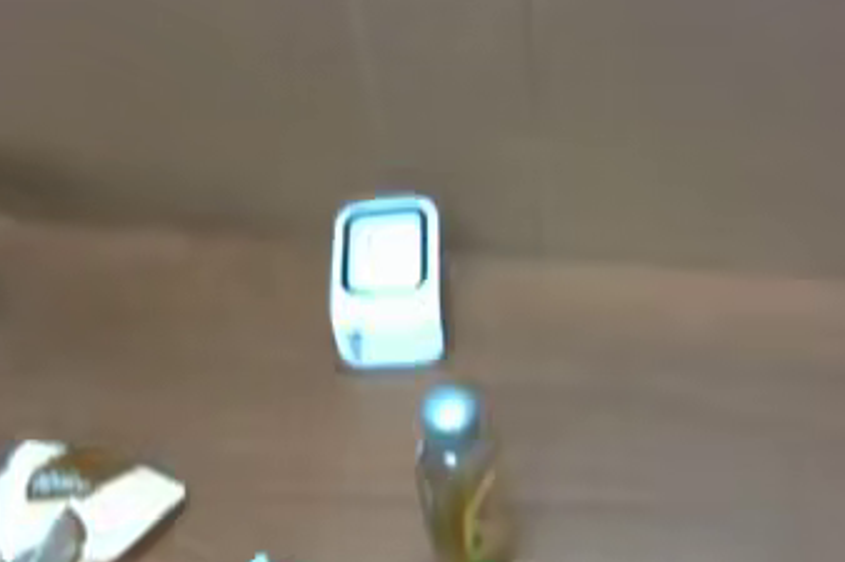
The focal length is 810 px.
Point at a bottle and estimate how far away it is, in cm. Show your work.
Location: (468, 525)
Edges: (420, 496), (498, 480)
Apparent size = sqrt((498 - 420)**2 + (496 - 480)**2) = 80 px
Physical size ~ 4.6 cm
Distance = focal length * physical size / apparent size = 810 * 4.6 / 80 = 46.6 cm
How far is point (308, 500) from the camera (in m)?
0.614
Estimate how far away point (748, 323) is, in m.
0.655
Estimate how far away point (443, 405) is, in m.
0.433
